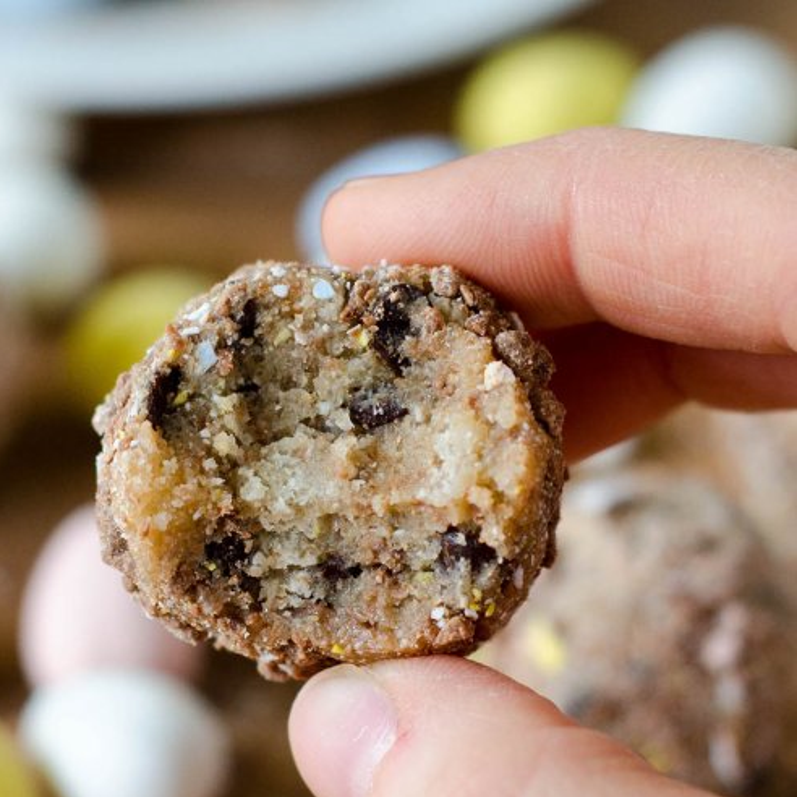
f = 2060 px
In the real world, the longest dimension of the yellow candy egg at 545,88 is about 2.5 centimetres.
The camera sees the chocolate chip at 394,324 at a depth of 16.1 centimetres.
Of the chocolate cookie dough ball at 332,465 and the mini chocolate egg at 128,755, the lower depth value goes to the chocolate cookie dough ball.
In this image, the depth of the pink candy egg at 89,614 is roughly 21.8 centimetres.
From the image, the width of the chocolate cookie dough ball at 332,465 is estimated at 3.6 centimetres.
The scene depth at the yellow candy egg at 545,88 is 26.8 centimetres.
